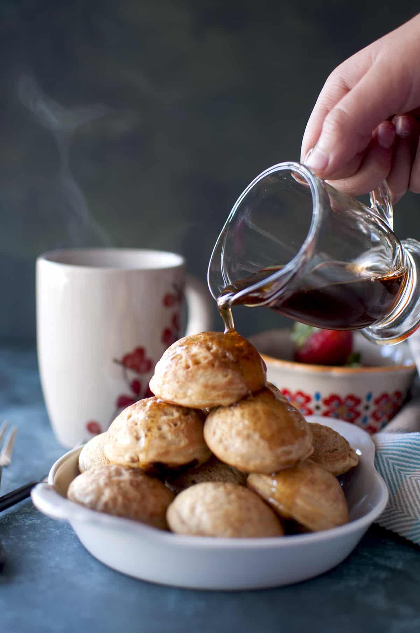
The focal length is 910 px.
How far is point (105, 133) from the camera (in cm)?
82.4
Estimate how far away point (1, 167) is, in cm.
83.8
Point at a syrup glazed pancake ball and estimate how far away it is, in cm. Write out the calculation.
Position in the image: (222, 512)
Endpoints: (169, 507), (278, 518)
Span in pixels = √((278 - 169)² + (518 - 507)²) = 110 px
Real span ≈ 4.5 cm
Distance = focal length × real span / span in pixels = 910 × 4.5 / 110 = 37.2 cm
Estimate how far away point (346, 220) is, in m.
0.433
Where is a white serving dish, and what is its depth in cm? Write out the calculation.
Position in the image: (219, 552)
Endpoints: (36, 507), (380, 512)
Span in pixels = √((380 - 36)² + (512 - 507)²) = 344 px
Real span ≈ 14.2 cm
Distance = focal length × real span / span in pixels = 910 × 14.2 / 344 = 37.6 cm
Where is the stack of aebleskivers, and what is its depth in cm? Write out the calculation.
Position in the image: (217, 452)
Endpoints: (88, 442), (354, 465)
Span in pixels = √((354 - 88)² + (465 - 442)²) = 267 px
Real span ≈ 11.7 cm
Distance = focal length × real span / span in pixels = 910 × 11.7 / 267 = 39.9 cm
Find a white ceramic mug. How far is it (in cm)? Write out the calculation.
Position in the image: (108, 330)
Endpoints: (53, 428), (155, 252)
Span in pixels = √((155 - 53)² + (428 - 252)²) = 203 px
Real span ≈ 13.1 cm
Distance = focal length × real span / span in pixels = 910 × 13.1 / 203 = 58.7 cm
